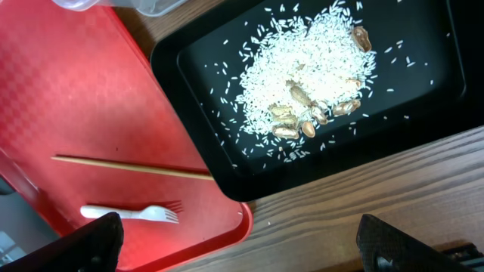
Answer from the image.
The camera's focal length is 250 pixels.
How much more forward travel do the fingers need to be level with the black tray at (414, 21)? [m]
0.17 m
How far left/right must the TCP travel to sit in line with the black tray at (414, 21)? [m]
0.16 m to the right
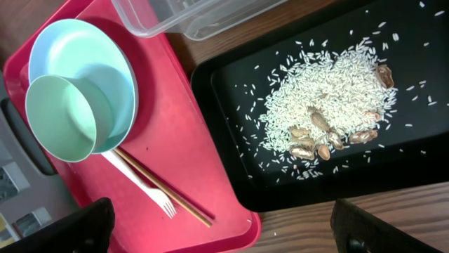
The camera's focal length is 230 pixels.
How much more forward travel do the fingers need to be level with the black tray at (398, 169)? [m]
0.13 m
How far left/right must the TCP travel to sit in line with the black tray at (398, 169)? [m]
0.19 m to the right
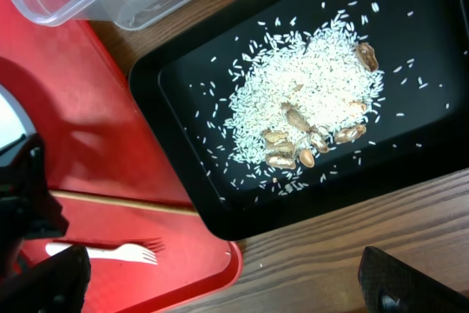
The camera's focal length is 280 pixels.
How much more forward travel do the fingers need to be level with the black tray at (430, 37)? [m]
0.17 m
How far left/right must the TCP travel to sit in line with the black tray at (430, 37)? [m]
0.16 m to the right
